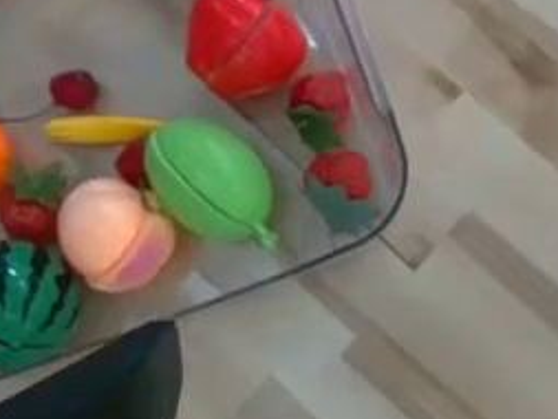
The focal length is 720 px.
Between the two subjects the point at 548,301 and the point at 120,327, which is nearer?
the point at 548,301

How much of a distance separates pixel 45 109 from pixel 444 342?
0.248m

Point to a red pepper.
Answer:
(241,38)

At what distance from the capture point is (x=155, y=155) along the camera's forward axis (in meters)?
0.346

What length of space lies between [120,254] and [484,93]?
0.199 m

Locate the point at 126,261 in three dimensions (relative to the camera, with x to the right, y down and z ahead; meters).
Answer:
(-0.070, 0.025, 0.349)

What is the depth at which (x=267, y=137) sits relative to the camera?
0.385 m

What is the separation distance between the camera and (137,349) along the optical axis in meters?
0.094

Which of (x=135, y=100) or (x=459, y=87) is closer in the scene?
(x=459, y=87)

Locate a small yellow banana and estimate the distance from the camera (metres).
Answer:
[104,131], 0.366 metres

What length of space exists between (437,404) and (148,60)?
0.783ft

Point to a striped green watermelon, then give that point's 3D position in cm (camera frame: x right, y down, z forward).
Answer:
[7, 303], at (-12.1, 4.3, 34.0)

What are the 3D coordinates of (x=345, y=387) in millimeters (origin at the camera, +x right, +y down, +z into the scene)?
(34, 89, 358)

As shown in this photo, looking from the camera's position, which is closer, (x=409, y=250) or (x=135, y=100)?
(x=409, y=250)

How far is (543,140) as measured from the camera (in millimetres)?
357

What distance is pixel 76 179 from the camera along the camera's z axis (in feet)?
1.302

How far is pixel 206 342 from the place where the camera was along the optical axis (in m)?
0.376

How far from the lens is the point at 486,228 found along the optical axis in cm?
35.6

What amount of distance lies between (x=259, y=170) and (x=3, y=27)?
186mm

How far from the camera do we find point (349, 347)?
360 mm
